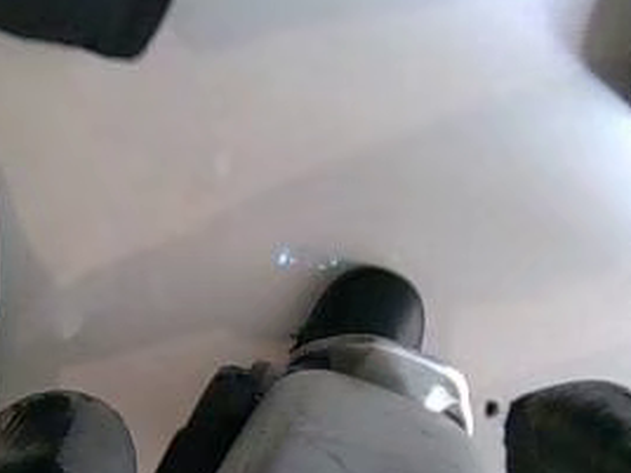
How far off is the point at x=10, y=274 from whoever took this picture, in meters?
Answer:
Around 0.612 m.
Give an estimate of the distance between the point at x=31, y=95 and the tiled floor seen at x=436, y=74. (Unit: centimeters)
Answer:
Around 24.5 cm.
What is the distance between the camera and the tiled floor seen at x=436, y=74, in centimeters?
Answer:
Around 57.5 cm.
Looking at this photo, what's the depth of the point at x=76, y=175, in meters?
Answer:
Around 0.600 m.
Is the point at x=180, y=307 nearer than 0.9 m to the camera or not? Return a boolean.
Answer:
True
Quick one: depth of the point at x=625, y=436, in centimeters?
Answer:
Around 8.5 cm.
